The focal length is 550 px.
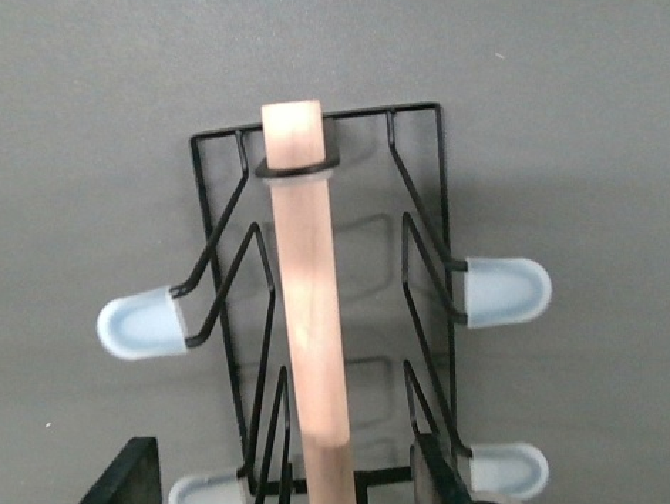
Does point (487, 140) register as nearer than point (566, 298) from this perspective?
Yes

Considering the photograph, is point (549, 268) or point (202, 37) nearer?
point (202, 37)

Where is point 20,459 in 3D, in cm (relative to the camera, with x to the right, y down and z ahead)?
(-20.4, 13.4, 34.6)

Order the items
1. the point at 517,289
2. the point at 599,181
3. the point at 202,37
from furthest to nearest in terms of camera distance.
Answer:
1. the point at 599,181
2. the point at 202,37
3. the point at 517,289

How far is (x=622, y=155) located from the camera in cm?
29.9

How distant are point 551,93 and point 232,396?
24.9 cm

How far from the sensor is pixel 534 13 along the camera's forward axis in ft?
0.92

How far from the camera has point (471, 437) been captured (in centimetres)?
34.5

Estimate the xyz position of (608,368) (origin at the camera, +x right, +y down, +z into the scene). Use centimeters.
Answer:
(16.5, 7.0, 33.2)

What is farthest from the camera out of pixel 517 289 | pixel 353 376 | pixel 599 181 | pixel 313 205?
pixel 353 376

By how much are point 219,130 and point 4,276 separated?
0.505 feet

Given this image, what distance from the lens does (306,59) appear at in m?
0.28

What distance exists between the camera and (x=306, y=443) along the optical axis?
14.9cm

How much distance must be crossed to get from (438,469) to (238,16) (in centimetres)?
23.7

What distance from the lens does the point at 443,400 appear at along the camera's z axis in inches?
12.93

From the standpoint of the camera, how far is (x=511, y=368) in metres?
0.33

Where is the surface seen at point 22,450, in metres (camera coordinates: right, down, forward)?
(-0.202, 0.128, 0.344)

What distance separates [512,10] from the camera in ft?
0.92

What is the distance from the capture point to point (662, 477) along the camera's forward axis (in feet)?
1.16

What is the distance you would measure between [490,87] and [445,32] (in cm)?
3.6

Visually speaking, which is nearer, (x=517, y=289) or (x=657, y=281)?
(x=517, y=289)

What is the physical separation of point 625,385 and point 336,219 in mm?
204

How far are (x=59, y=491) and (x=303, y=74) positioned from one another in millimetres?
307
